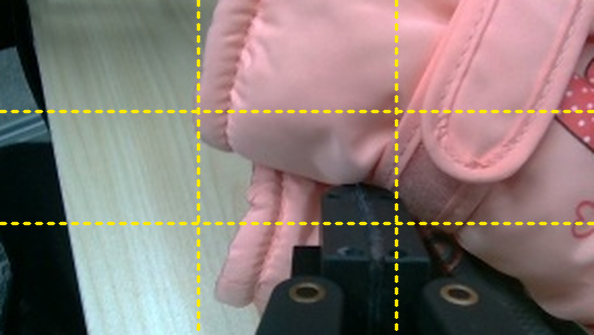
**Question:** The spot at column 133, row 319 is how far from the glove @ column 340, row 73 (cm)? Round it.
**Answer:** 12 cm

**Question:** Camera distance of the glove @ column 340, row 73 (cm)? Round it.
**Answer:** 9 cm

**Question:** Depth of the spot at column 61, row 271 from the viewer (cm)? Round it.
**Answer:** 27 cm

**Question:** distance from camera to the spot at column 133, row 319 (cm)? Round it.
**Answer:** 16 cm

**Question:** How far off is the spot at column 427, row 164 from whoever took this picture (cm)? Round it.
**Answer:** 9 cm

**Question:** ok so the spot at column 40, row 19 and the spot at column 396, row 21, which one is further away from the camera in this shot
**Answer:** the spot at column 40, row 19

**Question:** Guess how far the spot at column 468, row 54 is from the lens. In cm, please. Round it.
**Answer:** 9 cm

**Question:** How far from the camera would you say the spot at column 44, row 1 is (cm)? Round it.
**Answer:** 29 cm

